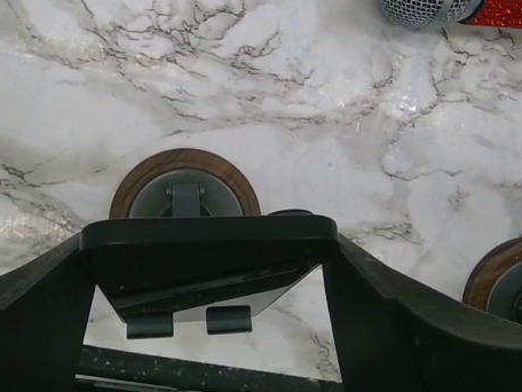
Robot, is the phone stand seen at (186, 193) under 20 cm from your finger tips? Yep
